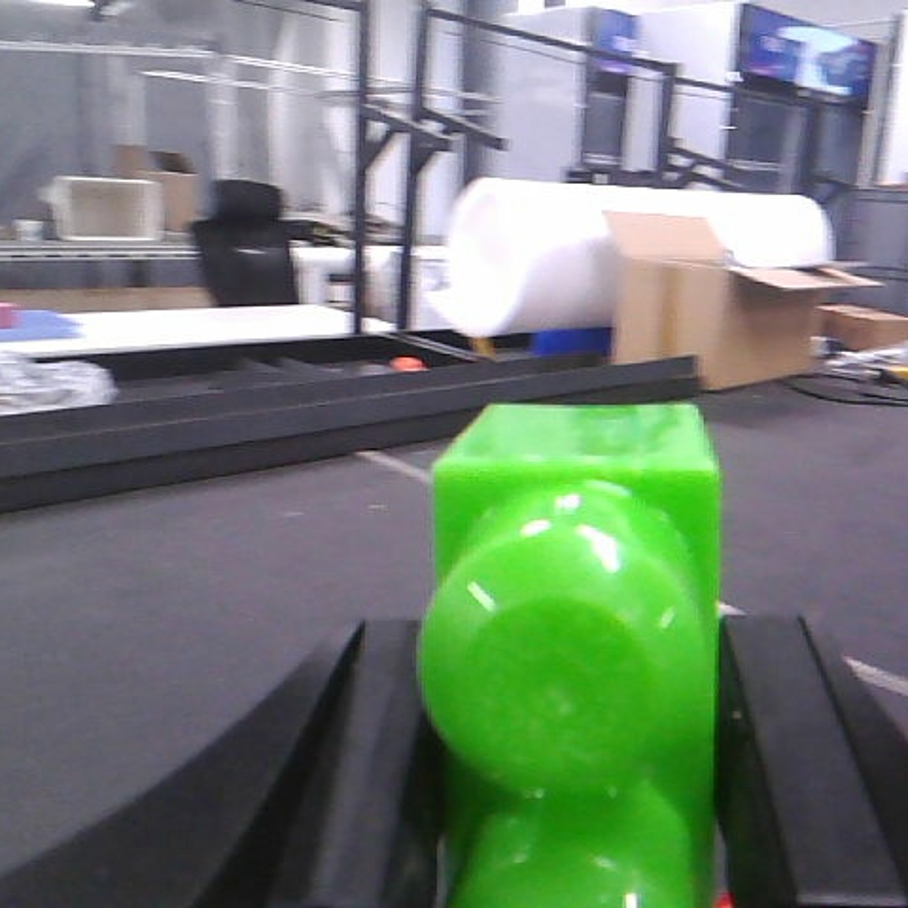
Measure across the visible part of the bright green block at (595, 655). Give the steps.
Actual size ≈ 3.1 cm
Opposite edges: (420, 653), (715, 658)
Size in pixels = √((715 - 420)² + (658 - 653)²) = 295 px
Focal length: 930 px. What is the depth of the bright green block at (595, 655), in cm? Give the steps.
Depth = focal length · actual size / size in pixels = 930 · 3.1 / 295 = 9.8 cm
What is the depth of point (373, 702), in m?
0.103
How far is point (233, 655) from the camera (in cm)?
78.0
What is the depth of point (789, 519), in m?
1.177
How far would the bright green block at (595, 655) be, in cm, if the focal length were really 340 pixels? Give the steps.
Depth = focal length · actual size / size in pixels = 340 · 3.1 / 295 = 3.6 cm
